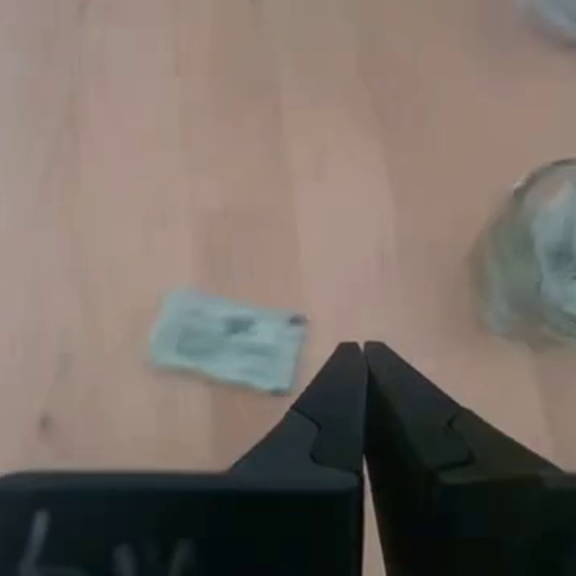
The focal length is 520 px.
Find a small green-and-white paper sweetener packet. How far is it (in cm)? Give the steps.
Position in the image: (221, 338)
Edge pixels: (155, 325), (297, 356)
Size in pixels = sqrt((297 - 155)**2 + (356 - 325)**2) = 145 px
Physical size ~ 6.2 cm
Distance from the camera = focal length * physical size / size in pixels = 520 * 6.2 / 145 = 22.2 cm
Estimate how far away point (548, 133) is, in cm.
26.8
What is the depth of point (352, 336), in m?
0.228
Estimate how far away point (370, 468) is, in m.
0.091
